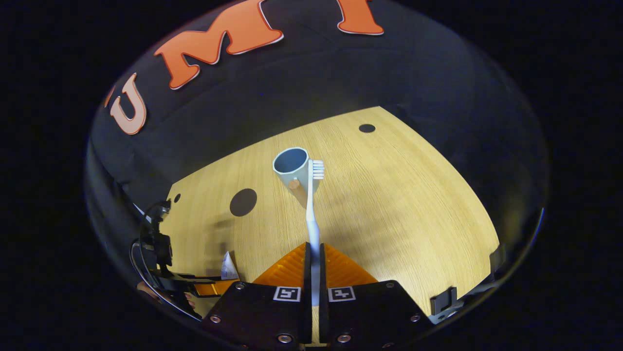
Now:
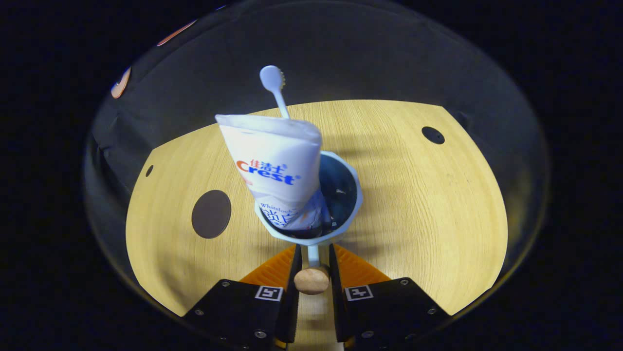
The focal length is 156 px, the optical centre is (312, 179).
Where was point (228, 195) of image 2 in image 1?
[253, 189]
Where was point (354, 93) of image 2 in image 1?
[313, 118]
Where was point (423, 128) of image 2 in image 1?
[360, 126]
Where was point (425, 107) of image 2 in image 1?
[364, 111]
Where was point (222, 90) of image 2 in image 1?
[232, 130]
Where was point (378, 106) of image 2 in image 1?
[330, 122]
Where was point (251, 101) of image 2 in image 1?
[252, 135]
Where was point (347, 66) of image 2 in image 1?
[303, 103]
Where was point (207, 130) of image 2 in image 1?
[224, 160]
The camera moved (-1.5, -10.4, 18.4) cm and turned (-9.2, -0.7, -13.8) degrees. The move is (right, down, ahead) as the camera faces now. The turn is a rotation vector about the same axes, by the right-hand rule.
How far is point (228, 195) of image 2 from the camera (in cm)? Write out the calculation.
In image 1: (253, 189)
Lens distortion: too large to triangulate
Estimated depth ≈ 22.5 cm
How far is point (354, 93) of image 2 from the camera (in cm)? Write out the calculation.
In image 1: (313, 118)
Lens distortion: too large to triangulate
Estimated depth ≈ 28.1 cm
